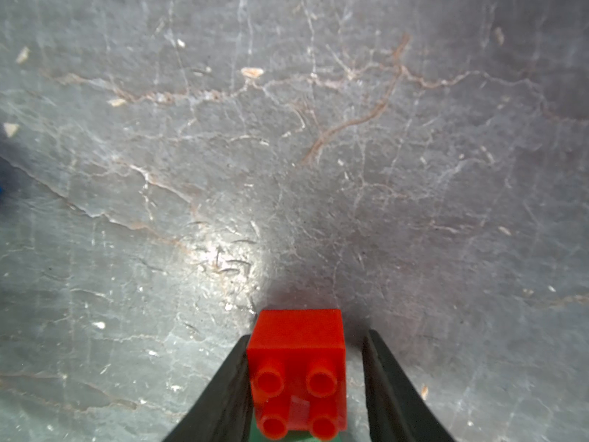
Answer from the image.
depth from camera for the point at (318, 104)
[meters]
0.079
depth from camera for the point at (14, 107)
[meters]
0.091
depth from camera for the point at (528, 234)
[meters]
0.081
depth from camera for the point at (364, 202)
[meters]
0.085
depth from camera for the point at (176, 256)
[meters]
0.098
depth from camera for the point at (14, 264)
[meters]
0.108
